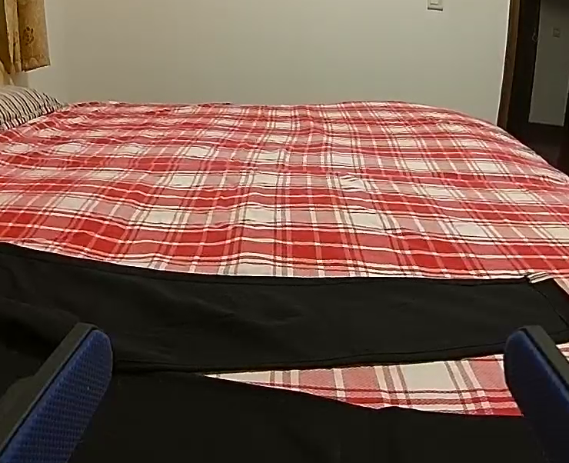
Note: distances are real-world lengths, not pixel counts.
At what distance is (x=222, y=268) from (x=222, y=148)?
53.0 cm

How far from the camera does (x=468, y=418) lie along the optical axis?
35.5 cm

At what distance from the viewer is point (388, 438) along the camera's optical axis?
1.124 feet

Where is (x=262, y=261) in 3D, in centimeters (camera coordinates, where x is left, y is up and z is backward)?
(2.8, -3.9, -60.3)

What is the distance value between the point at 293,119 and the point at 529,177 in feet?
2.317

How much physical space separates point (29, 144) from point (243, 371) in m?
0.965

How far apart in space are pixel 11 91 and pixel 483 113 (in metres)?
2.303

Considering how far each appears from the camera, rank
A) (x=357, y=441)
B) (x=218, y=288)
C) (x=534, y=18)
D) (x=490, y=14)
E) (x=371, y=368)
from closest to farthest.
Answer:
(x=357, y=441)
(x=371, y=368)
(x=218, y=288)
(x=490, y=14)
(x=534, y=18)

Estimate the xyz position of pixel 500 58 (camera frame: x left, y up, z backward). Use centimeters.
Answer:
(-118.8, 94.1, -228.2)

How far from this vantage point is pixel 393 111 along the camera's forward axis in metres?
1.490

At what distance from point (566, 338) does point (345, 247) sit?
0.316 metres

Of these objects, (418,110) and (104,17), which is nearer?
(418,110)

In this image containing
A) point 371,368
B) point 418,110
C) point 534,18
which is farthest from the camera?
point 534,18

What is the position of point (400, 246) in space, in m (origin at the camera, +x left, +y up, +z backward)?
(-0.162, -0.022, -0.650)

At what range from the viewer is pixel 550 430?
0.085 m

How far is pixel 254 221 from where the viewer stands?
0.705 metres

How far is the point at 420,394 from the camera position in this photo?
0.390m

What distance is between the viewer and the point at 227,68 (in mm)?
2321

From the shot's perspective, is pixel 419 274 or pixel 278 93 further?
pixel 278 93

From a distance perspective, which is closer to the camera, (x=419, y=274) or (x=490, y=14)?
(x=419, y=274)

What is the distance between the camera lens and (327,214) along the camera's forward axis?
0.729 meters

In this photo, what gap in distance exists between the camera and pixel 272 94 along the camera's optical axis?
238.1cm

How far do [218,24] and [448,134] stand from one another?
1.504m
